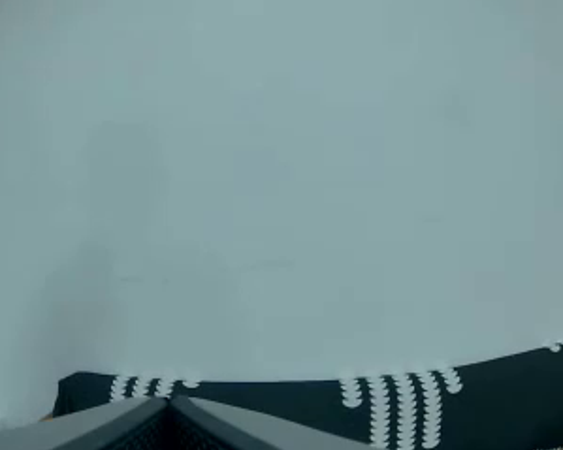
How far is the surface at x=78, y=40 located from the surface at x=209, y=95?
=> approx. 49.7 centimeters
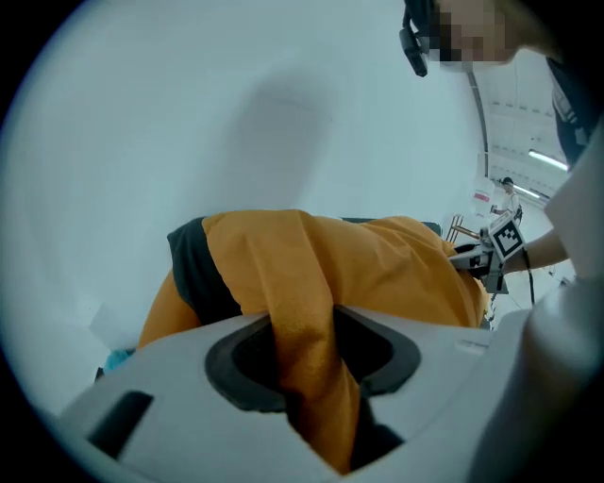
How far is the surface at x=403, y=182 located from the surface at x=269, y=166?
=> approx. 56.8 centimeters
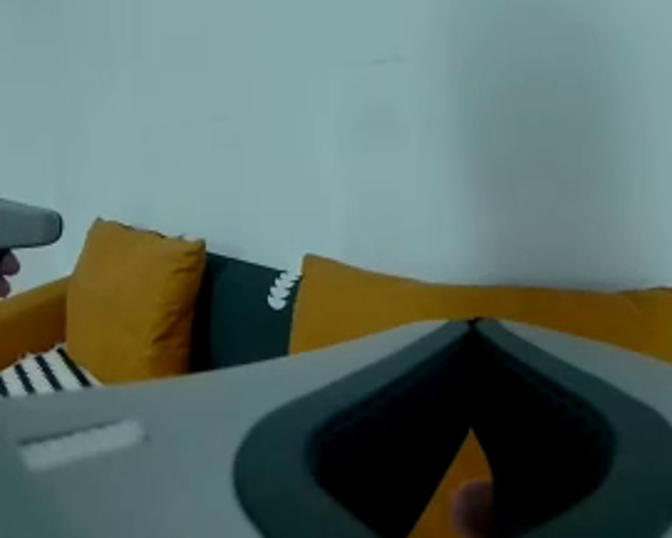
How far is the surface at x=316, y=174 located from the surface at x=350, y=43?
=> approx. 22.6 centimeters
